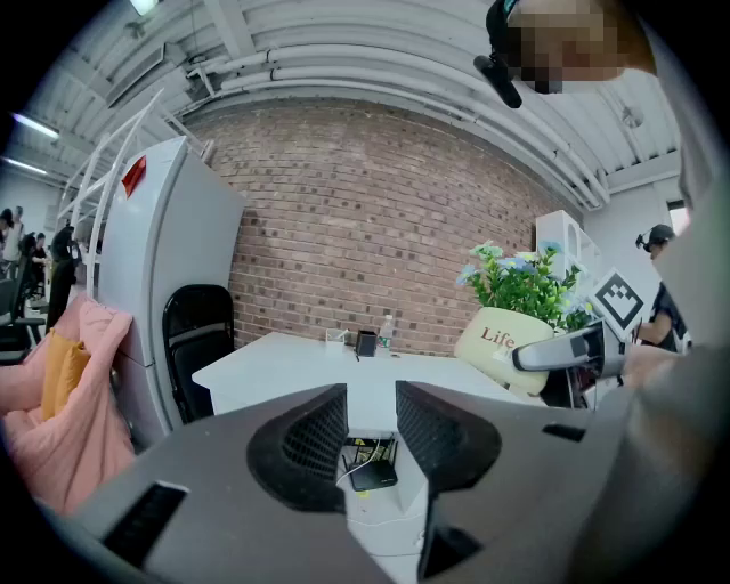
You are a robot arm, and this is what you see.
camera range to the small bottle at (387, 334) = 58.7 cm.
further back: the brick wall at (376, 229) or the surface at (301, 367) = The brick wall at (376, 229).
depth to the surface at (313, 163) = 59.3 cm.
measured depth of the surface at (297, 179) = 58.6 cm.
